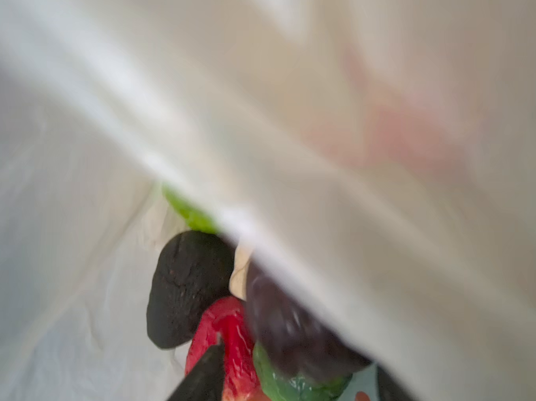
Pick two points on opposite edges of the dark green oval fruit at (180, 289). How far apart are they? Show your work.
True size ≈ 5.5 cm
Edge pixels: (151, 284), (221, 297)
Apparent size = √((221 - 151)² + (297 - 284)²) = 71 px
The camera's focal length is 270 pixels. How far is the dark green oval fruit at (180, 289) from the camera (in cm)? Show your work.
Depth = focal length × true size / apparent size = 270 × 5.5 / 71 = 20.9 cm
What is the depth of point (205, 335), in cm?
17.7
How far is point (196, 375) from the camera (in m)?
0.077
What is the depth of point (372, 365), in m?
0.117
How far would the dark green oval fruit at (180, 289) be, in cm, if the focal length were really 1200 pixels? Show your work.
Depth = focal length × true size / apparent size = 1200 × 5.5 / 71 = 93.0 cm
